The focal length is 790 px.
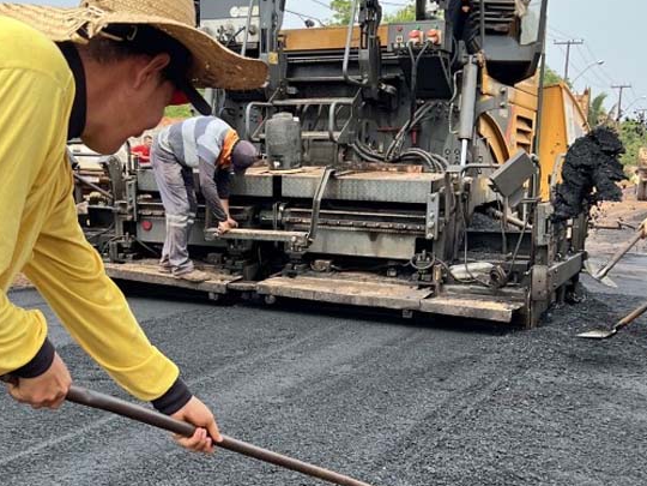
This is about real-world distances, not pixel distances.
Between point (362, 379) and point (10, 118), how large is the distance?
329 cm

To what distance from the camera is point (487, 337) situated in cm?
530

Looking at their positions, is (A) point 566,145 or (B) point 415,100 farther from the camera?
(A) point 566,145

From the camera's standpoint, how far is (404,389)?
4.07 metres

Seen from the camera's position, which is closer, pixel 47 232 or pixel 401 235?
pixel 47 232

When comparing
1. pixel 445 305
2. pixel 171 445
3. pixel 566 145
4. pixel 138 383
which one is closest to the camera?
pixel 138 383

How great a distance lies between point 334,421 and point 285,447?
0.39m

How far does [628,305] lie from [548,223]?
6.06ft

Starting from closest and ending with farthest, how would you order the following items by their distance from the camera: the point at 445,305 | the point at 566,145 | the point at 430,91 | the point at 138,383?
the point at 138,383 → the point at 445,305 → the point at 430,91 → the point at 566,145

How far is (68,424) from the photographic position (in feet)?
10.9

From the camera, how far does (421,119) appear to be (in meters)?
6.71

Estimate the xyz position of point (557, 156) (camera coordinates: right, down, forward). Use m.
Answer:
(2.62, -0.97, 9.02)

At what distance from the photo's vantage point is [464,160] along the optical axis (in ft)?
20.5

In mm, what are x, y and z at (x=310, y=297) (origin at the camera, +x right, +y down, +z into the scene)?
(-91, 379, 5543)

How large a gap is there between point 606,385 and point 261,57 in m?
3.88

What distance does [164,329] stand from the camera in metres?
5.14

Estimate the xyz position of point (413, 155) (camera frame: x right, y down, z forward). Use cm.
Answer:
(75, -73, 661)

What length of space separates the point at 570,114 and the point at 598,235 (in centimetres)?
619

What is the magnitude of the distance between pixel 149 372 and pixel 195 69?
0.70 meters

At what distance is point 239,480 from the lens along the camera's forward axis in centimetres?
287

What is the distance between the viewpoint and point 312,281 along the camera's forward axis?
5796mm

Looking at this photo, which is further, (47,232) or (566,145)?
(566,145)

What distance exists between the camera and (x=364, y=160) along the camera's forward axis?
657 centimetres
